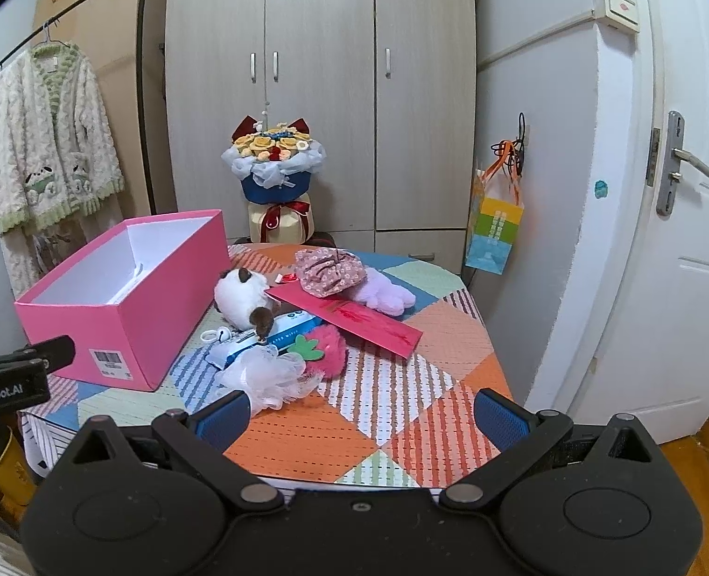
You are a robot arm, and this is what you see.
- Please verify whether the lens is less than 59 centimeters from the point at column 367, row 181.
= No
- Please report the distance between the lens and the point at column 371, row 126. Give it in centimetres. Just the number.
= 105
- I'd like the distance from the camera to the point at column 430, row 340. Give it in centimetres. Just the number.
= 41
- Please report the distance between the lens and the point at column 316, row 446. Give it in centimetres. Just the number.
= 27
